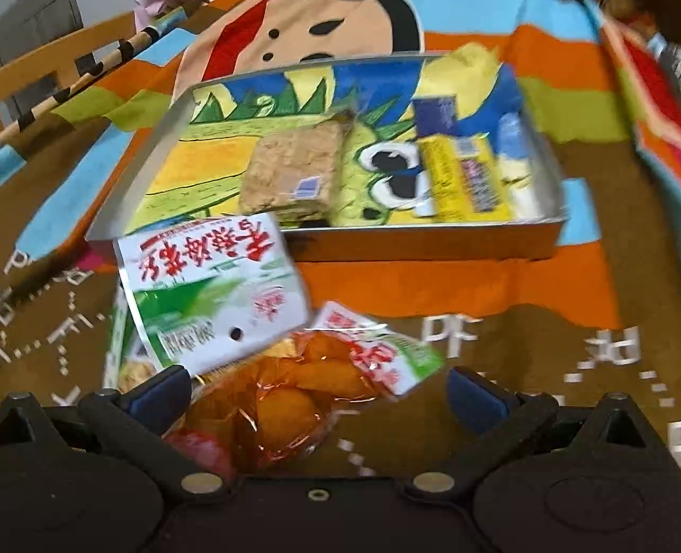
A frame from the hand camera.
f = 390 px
- Need depth of point (x=86, y=329) from the camera. No need to be exact.
- The depth is 219 millimeters.
- Work out which of point (x=436, y=419) and point (x=218, y=88) is closer to the camera.
- point (x=436, y=419)
- What's the camera's distance to point (x=218, y=237)? No need to be exact.
- It's roughly 208 millimeters from the lens.
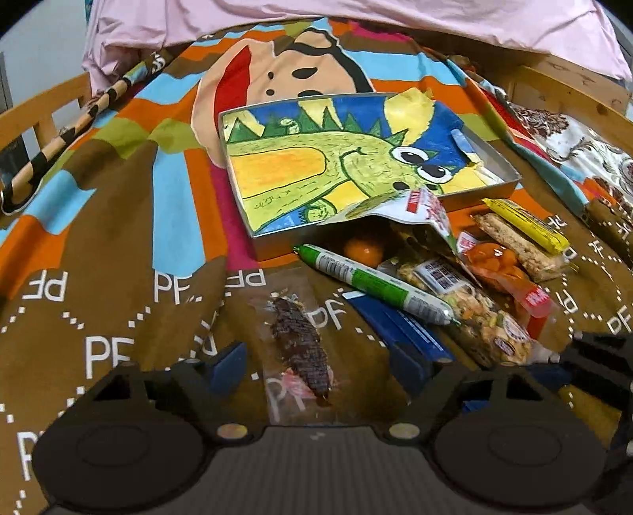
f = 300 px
- Need depth of point (x=240, y=366) from the camera. No need to be exact.
- The depth is 129 millimeters.
- Work out which of point (x=103, y=217) and point (x=568, y=281) is closer to the camera.
- point (x=103, y=217)
- What's the camera's distance to point (x=146, y=132)? No need to be exact.
- It's roughly 302 millimeters from the lens.
